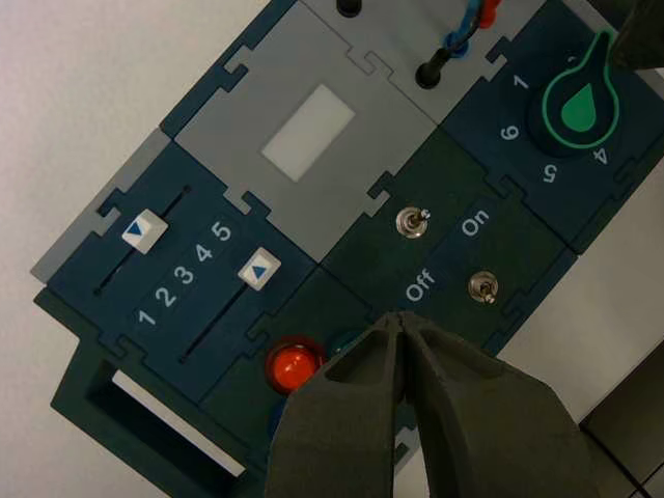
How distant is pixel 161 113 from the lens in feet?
1.063

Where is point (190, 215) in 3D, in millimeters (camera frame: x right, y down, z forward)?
(-73, -17, 240)

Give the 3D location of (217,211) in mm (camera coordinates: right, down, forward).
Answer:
(-59, -20, 240)

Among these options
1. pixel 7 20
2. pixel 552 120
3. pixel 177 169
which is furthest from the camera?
pixel 7 20

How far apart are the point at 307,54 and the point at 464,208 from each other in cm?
11.6

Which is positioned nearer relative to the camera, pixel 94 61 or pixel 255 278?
pixel 255 278

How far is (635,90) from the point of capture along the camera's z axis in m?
0.238

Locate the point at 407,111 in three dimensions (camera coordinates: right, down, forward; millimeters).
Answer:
(41, -74, 239)

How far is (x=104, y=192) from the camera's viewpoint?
0.240m

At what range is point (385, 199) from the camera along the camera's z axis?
0.788 feet

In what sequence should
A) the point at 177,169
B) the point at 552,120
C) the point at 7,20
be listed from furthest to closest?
the point at 7,20
the point at 177,169
the point at 552,120

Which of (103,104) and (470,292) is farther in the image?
(103,104)

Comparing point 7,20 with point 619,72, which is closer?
point 619,72

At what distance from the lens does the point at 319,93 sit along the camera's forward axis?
23.9 centimetres

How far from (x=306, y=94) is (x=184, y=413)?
18.0 centimetres

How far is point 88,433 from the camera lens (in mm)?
242

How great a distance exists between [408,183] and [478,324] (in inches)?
3.43

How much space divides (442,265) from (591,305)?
168 millimetres

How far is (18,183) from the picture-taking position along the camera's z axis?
325 mm

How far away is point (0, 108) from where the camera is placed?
322 mm

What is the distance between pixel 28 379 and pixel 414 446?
0.270 m

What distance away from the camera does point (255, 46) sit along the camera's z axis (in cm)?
23.8

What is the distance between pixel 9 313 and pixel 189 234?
0.179 metres
